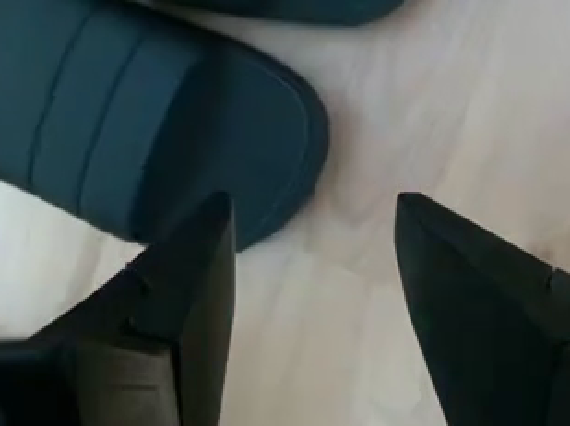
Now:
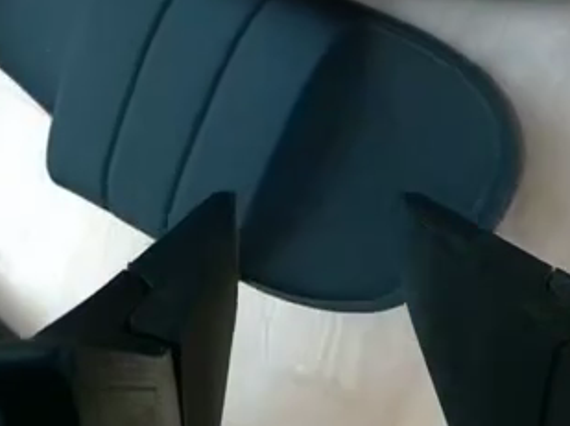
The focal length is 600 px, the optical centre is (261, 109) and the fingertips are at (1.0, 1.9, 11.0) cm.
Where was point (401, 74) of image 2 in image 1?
[245, 86]
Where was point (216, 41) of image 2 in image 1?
[113, 64]
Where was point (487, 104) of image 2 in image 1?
[305, 104]
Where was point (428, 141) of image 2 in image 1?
[266, 132]
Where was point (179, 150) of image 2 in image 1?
[87, 146]
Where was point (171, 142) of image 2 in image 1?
[81, 140]
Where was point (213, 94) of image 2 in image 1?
[111, 103]
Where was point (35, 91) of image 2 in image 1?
out of view
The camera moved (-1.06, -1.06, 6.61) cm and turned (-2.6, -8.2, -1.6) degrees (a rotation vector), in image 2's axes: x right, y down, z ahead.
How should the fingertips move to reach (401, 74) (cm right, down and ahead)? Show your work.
Same point in image 1: (245, 86)
Lens distortion: small
With the camera's turn undone = (245, 86) rotated by (2.6, 8.2, 1.6) degrees = (332, 59)
Disparity in x = 332 - 401 = -69 px
Pixels from centre = 332 - 261 = 71 px
Depth = (focal length * move right - pixels from centre * move ahead) / disparity = (600 * (-1.06) - 71 * 6.61) / (-69) = (-636 - 469.31) / (-69) = -1105.31 / (-69) = 16.0 cm
Right of the camera = (x - centre x) * depth / focal length = (401 - 261) * 16.0 / 600 = 3.7 cm
Down from the camera = (y - centre y) * depth / focal length = (74 - 109) * 16.0 / 600 = -0.9 cm
Offset = (right, down, depth) - fingertips = (3.7, -0.9, 16.0) - (1.0, 1.9, 11.0) = (2.7, -2.8, 5.0) cm
Between the fingers? no
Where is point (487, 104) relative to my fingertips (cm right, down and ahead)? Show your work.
Same point in image 1: (305, 104)
Lens distortion: small
With the camera's turn undone = (305, 104) rotated by (2.6, 8.2, 1.6) degrees = (393, 79)
Disparity in x = 393 - 487 = -94 px
Pixels from centre = 393 - 261 = 132 px
Depth = (focal length * move right - pixels from centre * move ahead) / disparity = (600 * (-1.06) - 132 * 6.61) / (-94) = (-636 - 872.52) / (-94) = -1508.52 / (-94) = 16.0 cm
Right of the camera = (x - centre x) * depth / focal length = (487 - 261) * 16.0 / 600 = 6.0 cm
Down from the camera = (y - centre y) * depth / focal length = (104 - 109) * 16.0 / 600 = -0.1 cm
Offset = (right, down, depth) - fingertips = (6.0, -0.1, 16.0) - (1.0, 1.9, 11.0) = (5.0, -2.0, 5.0) cm
Between the fingers? no
